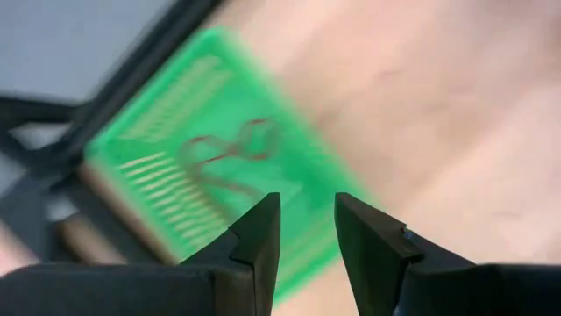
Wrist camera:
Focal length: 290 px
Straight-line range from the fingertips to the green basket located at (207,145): 0.138 m.
